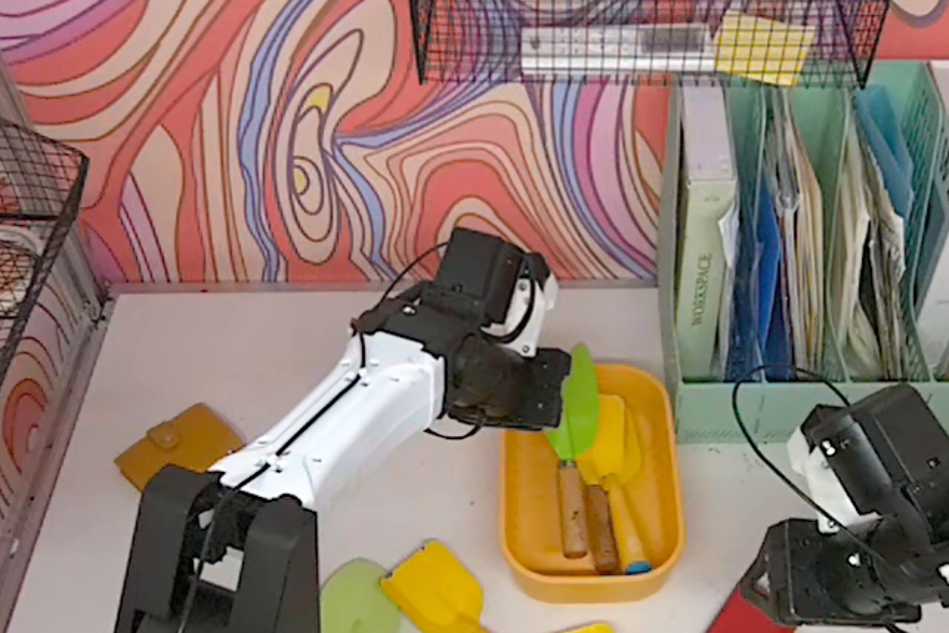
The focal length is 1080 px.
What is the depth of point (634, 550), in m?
0.971
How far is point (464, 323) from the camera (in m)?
0.737
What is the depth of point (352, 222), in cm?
120.2
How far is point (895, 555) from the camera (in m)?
0.632
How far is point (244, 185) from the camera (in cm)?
116.3
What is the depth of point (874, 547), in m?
0.650
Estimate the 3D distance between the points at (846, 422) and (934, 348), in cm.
52.5
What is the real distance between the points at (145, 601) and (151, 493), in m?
0.057
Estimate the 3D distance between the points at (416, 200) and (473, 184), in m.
0.068
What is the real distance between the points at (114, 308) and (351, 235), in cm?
28.1
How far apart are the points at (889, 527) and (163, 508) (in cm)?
41.0
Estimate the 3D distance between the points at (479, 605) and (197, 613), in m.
0.438
